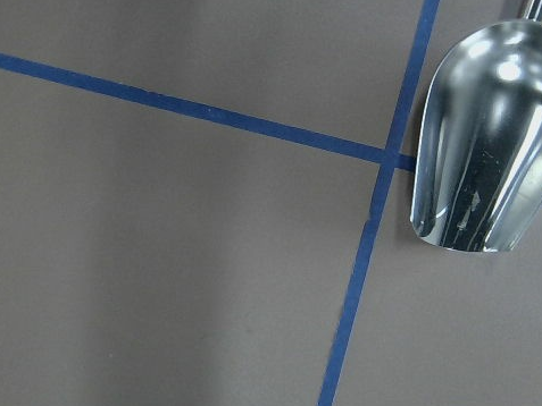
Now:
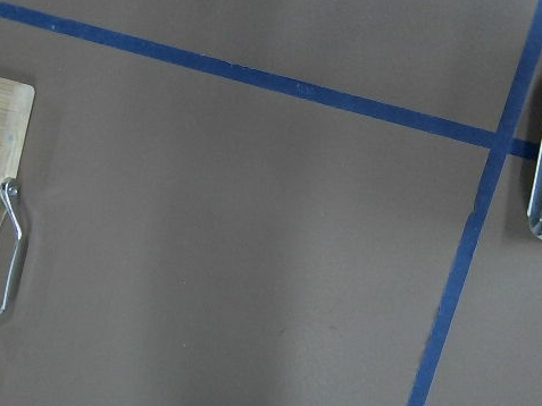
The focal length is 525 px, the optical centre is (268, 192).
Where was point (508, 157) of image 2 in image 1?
[396, 170]
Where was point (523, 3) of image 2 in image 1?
[402, 37]
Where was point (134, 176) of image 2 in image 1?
[58, 197]
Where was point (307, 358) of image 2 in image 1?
[226, 361]
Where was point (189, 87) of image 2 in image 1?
[108, 114]
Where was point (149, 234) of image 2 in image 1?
[74, 251]
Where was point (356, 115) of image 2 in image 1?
[262, 136]
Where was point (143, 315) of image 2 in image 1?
[70, 329]
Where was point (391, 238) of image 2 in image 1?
[298, 246]
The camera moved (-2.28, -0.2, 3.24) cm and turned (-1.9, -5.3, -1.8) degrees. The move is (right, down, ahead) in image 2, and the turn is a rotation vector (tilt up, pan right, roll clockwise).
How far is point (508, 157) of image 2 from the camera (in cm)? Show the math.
In image 1: (396, 170)
Lens distortion: small
Corrected for the turn = (396, 170) rotated by (1.9, 5.3, 1.8) degrees = (450, 157)
Parallax in x = 450 − 508 = -58 px
Pixels from centre = 450 − 268 = 182 px
Depth = (focal length × move right − pixels from centre × move ahead) ÷ parallax = (525 × (-2.28) − 182 × 3.24) ÷ (-58) = (-1197 − 589.68) ÷ (-58) = -1786.68 ÷ (-58) = 30.8 cm
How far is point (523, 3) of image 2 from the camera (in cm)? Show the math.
In image 1: (402, 37)
Lens distortion: small
Corrected for the turn = (402, 37) rotated by (1.9, 5.3, 1.8) degrees = (462, 18)
Parallax in x = 462 − 523 = -61 px
Pixels from centre = 462 − 268 = 194 px
Depth = (focal length × move right − pixels from centre × move ahead) ÷ parallax = (525 × (-2.28) − 194 × 3.24) ÷ (-61) = (-1197 − 628.56) ÷ (-61) = -1825.56 ÷ (-61) = 29.9 cm
